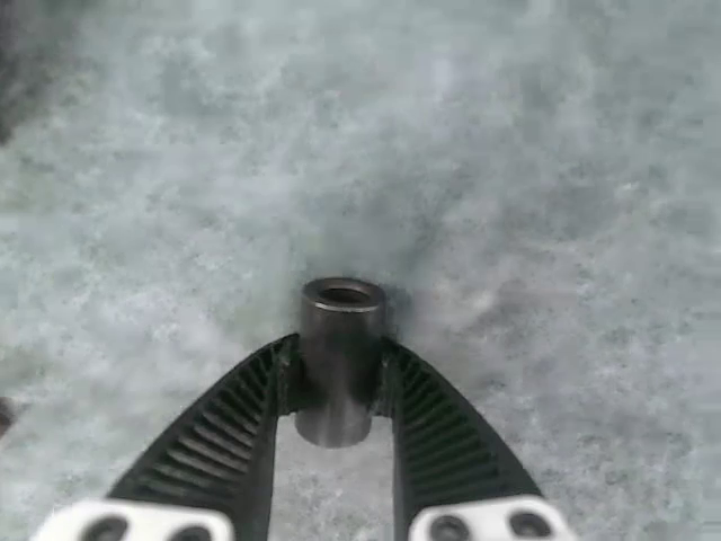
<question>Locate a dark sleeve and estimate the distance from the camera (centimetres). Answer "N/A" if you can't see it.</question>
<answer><343, 310>, 10 cm</answer>
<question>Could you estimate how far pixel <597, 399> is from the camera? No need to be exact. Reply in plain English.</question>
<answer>I'd estimate 13 cm.</answer>
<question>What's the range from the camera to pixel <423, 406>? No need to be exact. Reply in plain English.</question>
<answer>It's roughly 10 cm from the lens.</answer>
